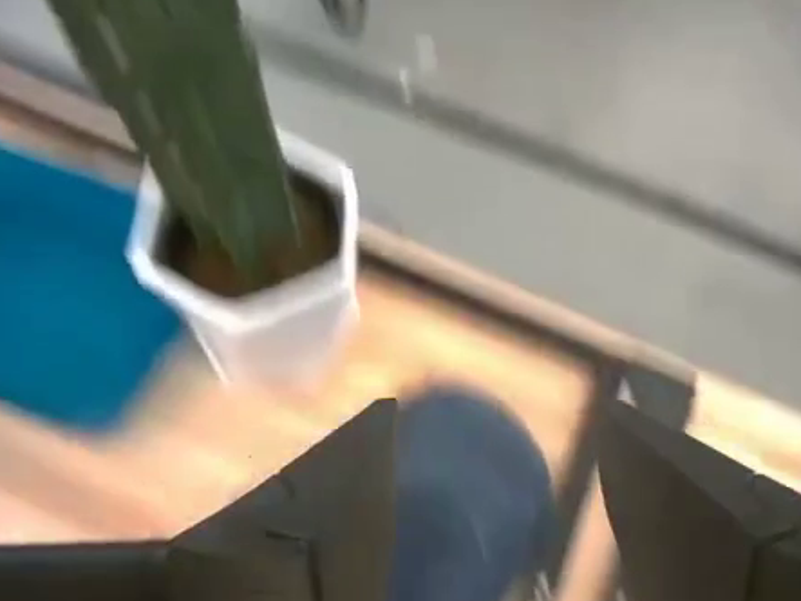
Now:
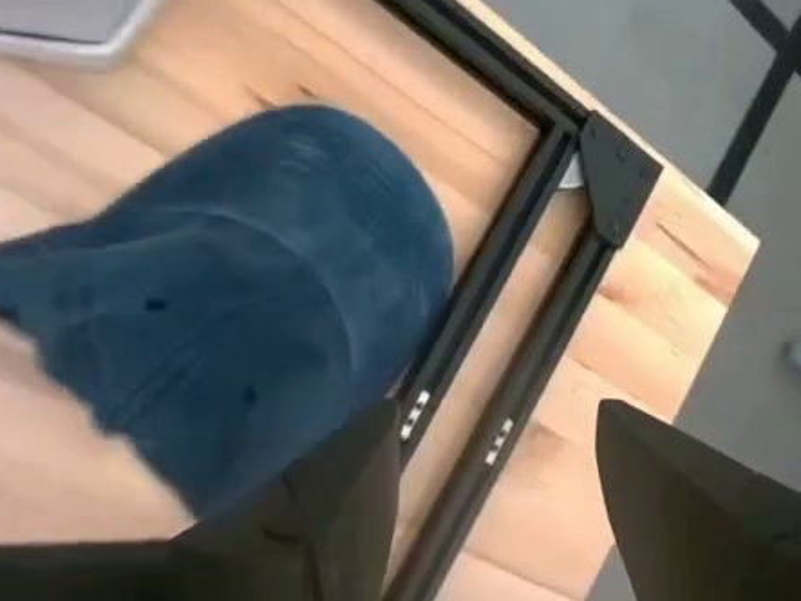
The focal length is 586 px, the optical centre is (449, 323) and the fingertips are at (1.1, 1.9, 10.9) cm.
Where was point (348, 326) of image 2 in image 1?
[476, 531]
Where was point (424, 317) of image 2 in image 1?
[531, 517]
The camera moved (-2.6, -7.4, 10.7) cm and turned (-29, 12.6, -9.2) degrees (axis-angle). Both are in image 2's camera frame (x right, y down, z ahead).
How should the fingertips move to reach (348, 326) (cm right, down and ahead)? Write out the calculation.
Same point in image 1: (476, 531)
Lens distortion: small
With the camera's turn undone = (476, 531) rotated by (29, -12.6, 9.2) degrees = (337, 217)
Shift in y = 217 - 326 = -109 px
Pixels from centre = 217 - 323 = -106 px
Depth = (focal length * move down - pixels from centre * move ahead) / shift = (586 * (-7.4) - (-106) * 10.7) / (-109) = (-4336.4 - (-1134.2)) / (-109) = -3202.2 / (-109) = 29.4 cm
Right of the camera = (x - centre x) * depth / focal length = (348 - 449) * 29.4 / 586 = -5.1 cm
Down from the camera = (y - centre y) * depth / focal length = (326 - 323) * 29.4 / 586 = 0.2 cm
From the fingertips = (right, down, depth) - fingertips = (-5.1, 0.2, 29.4) - (1.1, 1.9, 10.9) = (-6.2, -1.7, 18.5) cm
Between the fingers? no
